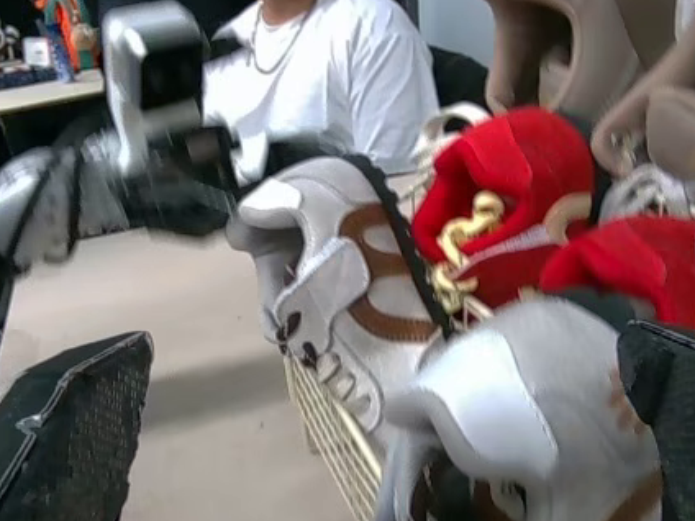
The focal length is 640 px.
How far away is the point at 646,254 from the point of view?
20.0 cm

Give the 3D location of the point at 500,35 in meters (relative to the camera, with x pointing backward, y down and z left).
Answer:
(-0.324, -0.113, -0.076)

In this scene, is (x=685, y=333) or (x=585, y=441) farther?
(x=585, y=441)

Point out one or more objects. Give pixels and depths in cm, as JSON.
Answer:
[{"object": "white shirt", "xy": [304, 46], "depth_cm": 92.5}]

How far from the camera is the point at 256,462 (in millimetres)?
392

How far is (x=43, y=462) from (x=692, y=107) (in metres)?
0.237

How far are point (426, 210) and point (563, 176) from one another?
0.061 meters

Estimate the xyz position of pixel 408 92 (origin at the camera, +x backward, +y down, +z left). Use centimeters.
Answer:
(-92.8, -24.0, -8.6)

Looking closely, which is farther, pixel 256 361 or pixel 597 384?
pixel 256 361

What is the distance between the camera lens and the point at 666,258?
199 millimetres

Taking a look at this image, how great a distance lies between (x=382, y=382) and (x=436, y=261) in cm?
5.9

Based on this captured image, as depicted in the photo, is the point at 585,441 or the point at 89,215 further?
the point at 89,215

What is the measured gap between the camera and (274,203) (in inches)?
10.52

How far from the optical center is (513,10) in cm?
31.2

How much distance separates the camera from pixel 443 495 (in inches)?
6.26

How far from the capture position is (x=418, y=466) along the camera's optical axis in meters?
0.158

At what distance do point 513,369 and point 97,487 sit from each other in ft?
0.315

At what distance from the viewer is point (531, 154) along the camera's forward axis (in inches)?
9.80
